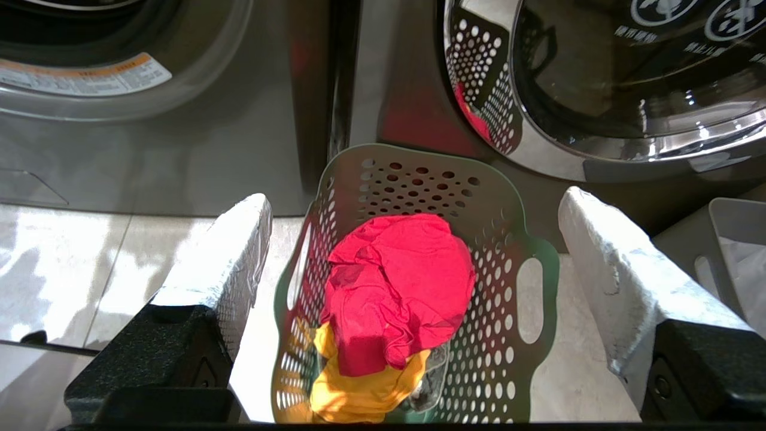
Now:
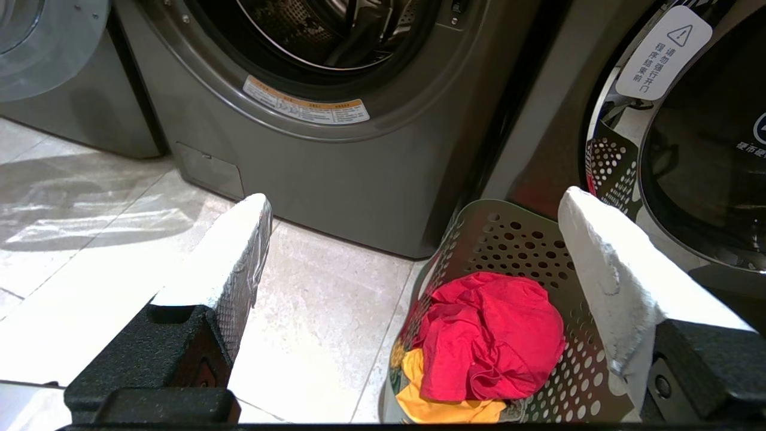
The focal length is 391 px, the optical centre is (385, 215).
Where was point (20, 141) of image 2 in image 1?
out of view
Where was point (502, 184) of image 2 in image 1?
[367, 122]
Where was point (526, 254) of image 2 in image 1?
[416, 191]
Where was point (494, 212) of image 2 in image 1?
[367, 158]
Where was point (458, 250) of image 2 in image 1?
[342, 204]
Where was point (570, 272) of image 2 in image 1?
[467, 199]
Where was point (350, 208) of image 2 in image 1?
[205, 185]
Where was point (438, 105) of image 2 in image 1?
[248, 42]
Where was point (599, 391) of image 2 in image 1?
[511, 334]
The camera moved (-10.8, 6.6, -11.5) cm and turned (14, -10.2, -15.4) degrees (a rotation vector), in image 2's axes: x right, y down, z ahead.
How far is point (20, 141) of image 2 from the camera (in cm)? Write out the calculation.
In image 1: out of view, so can't triangulate
Estimated depth ~ 97.5 cm
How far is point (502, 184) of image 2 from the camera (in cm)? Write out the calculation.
In image 1: (367, 122)
Lens distortion: small
With the camera's turn undone = (367, 122) rotated by (-14, 10.2, 15.4) degrees = (448, 226)
Disparity in x = 448 - 502 = -54 px
Pixels from centre = 448 - 385 = 63 px
Depth = (focal length * move right - pixels from centre * move ahead) / disparity = (391 * (-10.8) - 63 * (-11.5)) / (-54) = (-4222.8 - (-724.5)) / (-54) = -3498.3 / (-54) = 64.8 cm
